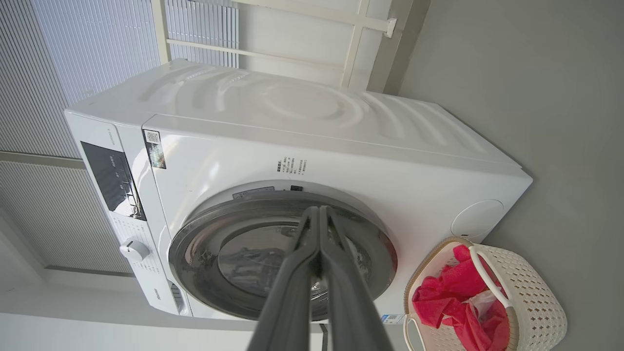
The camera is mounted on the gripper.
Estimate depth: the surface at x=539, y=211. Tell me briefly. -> 44.4 cm, roughly.
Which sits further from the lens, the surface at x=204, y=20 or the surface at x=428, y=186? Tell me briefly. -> It would be the surface at x=204, y=20.
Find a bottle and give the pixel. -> I don't see a bottle.
